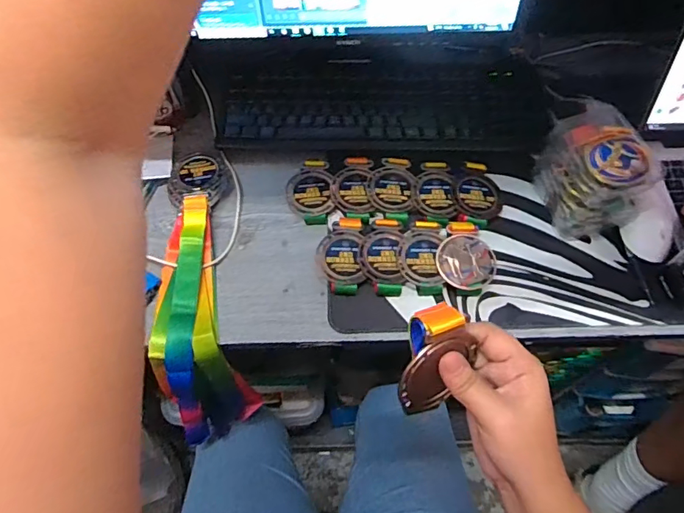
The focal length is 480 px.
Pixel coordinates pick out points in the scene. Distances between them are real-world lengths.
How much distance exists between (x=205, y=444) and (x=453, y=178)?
1.597ft

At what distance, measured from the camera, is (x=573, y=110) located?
2.178ft

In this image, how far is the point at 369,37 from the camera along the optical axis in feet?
2.026

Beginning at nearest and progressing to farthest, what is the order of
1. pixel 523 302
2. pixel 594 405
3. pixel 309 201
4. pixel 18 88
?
pixel 18 88, pixel 523 302, pixel 309 201, pixel 594 405

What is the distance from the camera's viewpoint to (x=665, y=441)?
2.436 ft

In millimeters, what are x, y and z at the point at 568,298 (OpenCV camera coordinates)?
(249, 47, 532)

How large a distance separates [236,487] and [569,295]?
0.466m

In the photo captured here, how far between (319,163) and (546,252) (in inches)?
11.47

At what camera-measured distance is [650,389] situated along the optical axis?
0.840 m

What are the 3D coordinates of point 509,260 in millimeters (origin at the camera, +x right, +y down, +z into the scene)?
(193, 5, 555)

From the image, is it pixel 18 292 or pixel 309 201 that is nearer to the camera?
pixel 18 292

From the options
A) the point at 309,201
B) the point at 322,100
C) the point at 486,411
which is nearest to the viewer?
the point at 486,411

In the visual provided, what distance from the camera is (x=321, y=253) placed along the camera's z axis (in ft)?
1.784

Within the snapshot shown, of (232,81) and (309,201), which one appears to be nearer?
(309,201)

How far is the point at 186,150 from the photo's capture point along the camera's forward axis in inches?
25.41

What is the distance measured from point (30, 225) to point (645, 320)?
566mm

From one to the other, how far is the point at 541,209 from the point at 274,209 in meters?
0.325

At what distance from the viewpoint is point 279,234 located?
583 mm

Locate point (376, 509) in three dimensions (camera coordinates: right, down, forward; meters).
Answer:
(0.041, 0.304, 0.581)

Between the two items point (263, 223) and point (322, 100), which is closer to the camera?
point (263, 223)

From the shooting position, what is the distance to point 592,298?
53.0cm

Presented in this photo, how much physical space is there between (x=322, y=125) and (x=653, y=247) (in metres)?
0.418

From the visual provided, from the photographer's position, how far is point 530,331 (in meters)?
0.519
